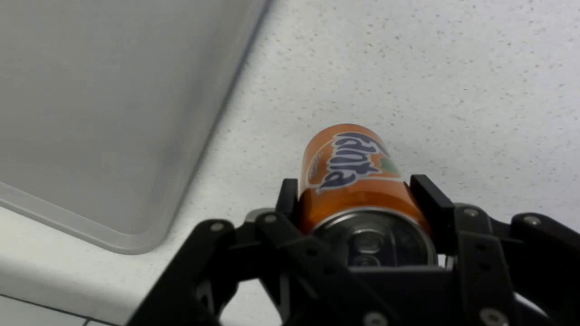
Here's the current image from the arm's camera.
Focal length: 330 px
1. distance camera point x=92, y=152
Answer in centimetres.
Depth: 36.8 cm.
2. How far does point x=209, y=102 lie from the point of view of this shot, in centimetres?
Looks like 32.5 cm.
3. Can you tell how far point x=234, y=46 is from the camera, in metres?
It's about 0.302 m away.
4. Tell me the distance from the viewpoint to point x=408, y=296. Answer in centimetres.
Roughly 8.7 cm from the viewpoint.
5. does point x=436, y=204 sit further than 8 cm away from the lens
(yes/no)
yes
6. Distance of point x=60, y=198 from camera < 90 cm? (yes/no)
yes
